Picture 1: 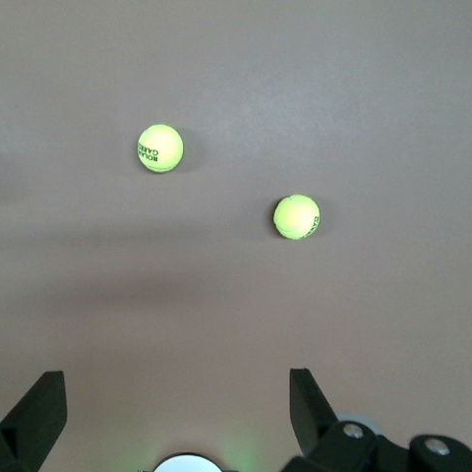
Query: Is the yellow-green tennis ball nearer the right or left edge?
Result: left
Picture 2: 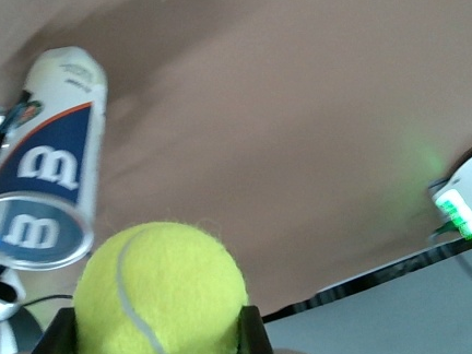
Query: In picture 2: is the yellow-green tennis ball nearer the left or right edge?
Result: left
